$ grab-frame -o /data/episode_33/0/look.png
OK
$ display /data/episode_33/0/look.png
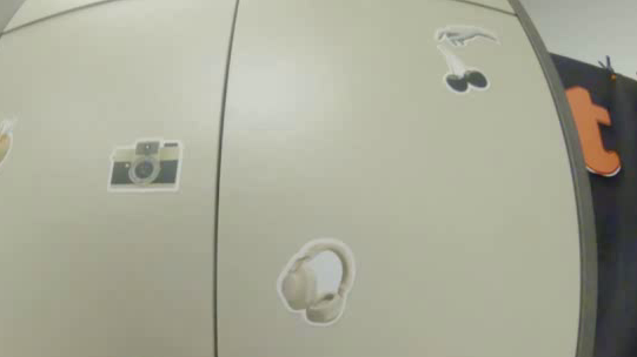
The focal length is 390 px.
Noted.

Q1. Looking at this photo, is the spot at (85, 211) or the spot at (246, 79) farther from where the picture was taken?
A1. Of the spot at (85, 211) and the spot at (246, 79), the one farther from the camera is the spot at (246, 79).

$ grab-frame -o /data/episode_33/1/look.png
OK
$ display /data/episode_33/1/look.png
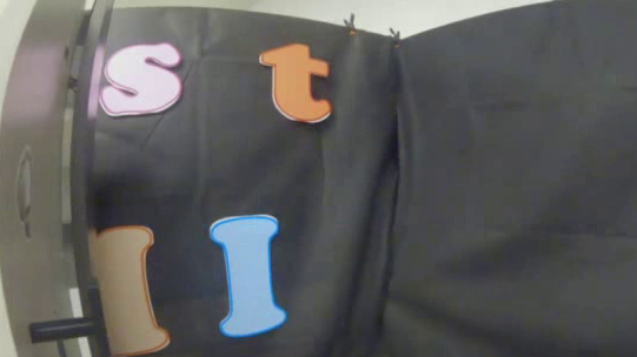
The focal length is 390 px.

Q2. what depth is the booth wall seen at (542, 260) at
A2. The depth at the booth wall seen at (542, 260) is 0.670 meters.

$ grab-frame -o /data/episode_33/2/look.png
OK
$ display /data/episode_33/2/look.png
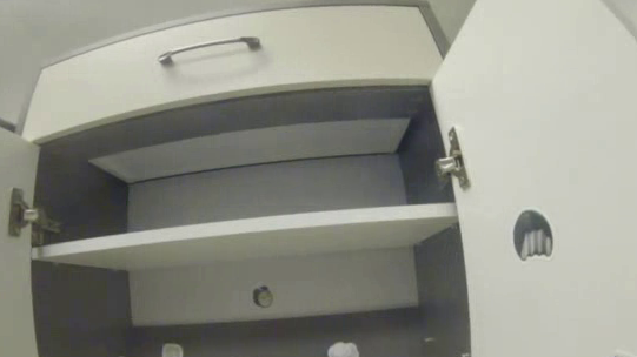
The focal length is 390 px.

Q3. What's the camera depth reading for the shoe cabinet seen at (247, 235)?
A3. The shoe cabinet seen at (247, 235) has a depth from the camera of 0.330 meters.

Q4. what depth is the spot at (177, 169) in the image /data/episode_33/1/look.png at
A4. Measured from the camera, the spot at (177, 169) in the image /data/episode_33/1/look.png is 0.811 meters away.

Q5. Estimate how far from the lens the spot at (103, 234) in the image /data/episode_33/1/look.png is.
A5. The camera is separated from the spot at (103, 234) in the image /data/episode_33/1/look.png by 0.698 meters.

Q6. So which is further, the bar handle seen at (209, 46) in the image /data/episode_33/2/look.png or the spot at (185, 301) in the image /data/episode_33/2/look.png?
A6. Of the bar handle seen at (209, 46) in the image /data/episode_33/2/look.png and the spot at (185, 301) in the image /data/episode_33/2/look.png, the one sitting further away is the spot at (185, 301) in the image /data/episode_33/2/look.png.

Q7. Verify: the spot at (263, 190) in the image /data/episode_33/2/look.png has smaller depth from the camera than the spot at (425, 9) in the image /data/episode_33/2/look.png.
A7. nope

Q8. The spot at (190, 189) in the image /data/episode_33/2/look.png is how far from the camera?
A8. The depth of the spot at (190, 189) in the image /data/episode_33/2/look.png is 0.567 meters.

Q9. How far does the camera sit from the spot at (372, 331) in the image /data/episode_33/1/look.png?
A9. The spot at (372, 331) in the image /data/episode_33/1/look.png appears at a camera distance of 0.987 meters.

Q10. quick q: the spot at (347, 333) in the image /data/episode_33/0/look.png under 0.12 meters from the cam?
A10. nope

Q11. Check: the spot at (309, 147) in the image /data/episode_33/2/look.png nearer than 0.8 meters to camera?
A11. yep

